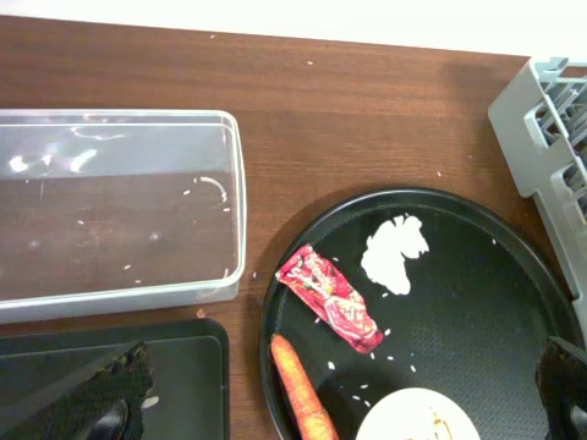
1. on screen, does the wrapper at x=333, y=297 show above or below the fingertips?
above
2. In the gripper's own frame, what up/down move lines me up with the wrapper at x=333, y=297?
down 7.3 inches
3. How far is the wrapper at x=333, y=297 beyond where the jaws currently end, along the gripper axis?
10.7 inches
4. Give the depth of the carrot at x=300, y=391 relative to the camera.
14.6 inches
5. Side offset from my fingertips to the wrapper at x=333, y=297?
left 0.6 inches
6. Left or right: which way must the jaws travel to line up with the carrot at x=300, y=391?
left
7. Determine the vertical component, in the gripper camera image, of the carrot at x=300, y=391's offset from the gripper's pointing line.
down 9.3 inches
